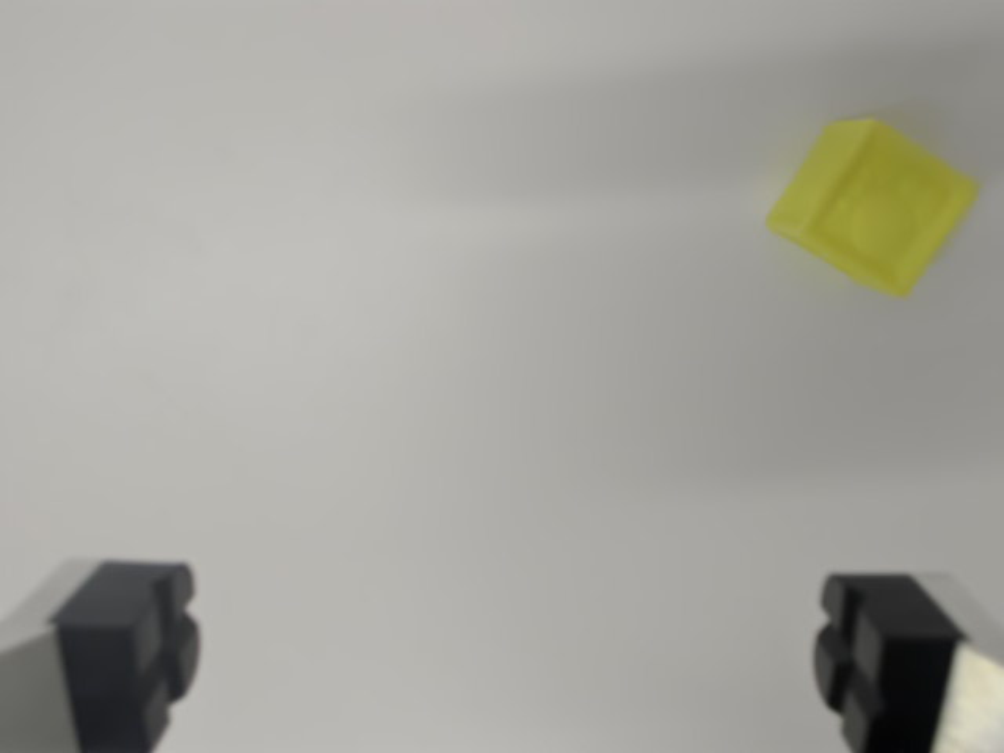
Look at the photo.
- Do you know how wide the yellow cube is? (Unit: centimetres) Number only.
= 6.7
